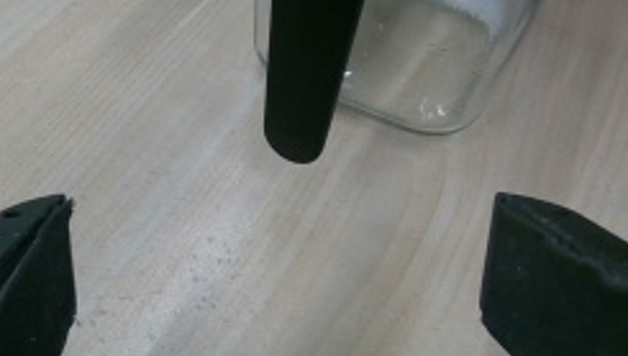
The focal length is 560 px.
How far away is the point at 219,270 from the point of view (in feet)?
0.460

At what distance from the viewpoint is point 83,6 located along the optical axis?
191 mm

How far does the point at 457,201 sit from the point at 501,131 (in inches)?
1.20

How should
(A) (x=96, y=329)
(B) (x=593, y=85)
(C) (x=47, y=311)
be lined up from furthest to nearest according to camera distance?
(B) (x=593, y=85) → (A) (x=96, y=329) → (C) (x=47, y=311)

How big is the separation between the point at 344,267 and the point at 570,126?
0.282ft

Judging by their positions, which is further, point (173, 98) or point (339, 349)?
point (173, 98)

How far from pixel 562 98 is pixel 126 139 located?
0.136 meters

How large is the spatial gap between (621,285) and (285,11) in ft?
0.242

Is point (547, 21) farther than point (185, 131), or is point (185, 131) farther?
point (547, 21)

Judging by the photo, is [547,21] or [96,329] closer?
[96,329]

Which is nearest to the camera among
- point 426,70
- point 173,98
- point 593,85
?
point 426,70

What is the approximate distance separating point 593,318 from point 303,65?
7.0cm

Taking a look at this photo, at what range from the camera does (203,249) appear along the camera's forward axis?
0.468 feet

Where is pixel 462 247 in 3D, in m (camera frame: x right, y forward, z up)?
(0.038, 0.151, -0.018)

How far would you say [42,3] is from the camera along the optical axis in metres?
0.190

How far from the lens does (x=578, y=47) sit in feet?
0.660

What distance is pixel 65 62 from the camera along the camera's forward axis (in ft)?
0.573

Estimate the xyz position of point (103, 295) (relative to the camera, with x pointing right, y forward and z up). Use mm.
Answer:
(-52, 133, -29)

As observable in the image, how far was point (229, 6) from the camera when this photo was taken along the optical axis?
19.7cm

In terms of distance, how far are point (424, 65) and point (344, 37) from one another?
0.137 ft

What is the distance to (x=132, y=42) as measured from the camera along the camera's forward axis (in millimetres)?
183

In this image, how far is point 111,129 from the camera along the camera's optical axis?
0.530 feet

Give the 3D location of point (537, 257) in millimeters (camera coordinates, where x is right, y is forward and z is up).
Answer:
(33, 90, -12)
